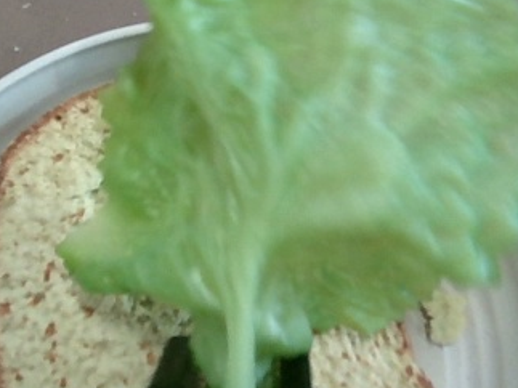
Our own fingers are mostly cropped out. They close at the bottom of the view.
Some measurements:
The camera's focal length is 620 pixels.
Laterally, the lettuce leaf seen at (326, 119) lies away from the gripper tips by 2.0 cm right.
